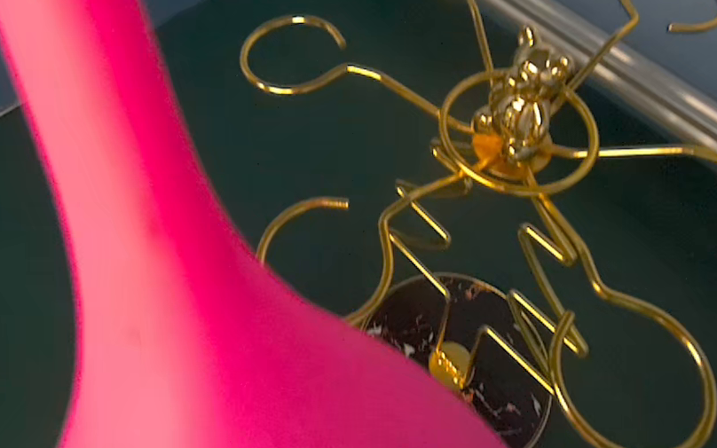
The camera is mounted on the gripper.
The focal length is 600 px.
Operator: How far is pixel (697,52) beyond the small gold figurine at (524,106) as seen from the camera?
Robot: 330 millimetres.
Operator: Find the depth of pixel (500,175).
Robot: 262 millimetres.
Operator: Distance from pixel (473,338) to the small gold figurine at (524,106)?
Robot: 294 millimetres.
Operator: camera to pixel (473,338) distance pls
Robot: 507 millimetres.
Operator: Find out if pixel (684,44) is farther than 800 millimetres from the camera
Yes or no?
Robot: No.
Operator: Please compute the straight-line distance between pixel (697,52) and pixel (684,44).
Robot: 13 millimetres.
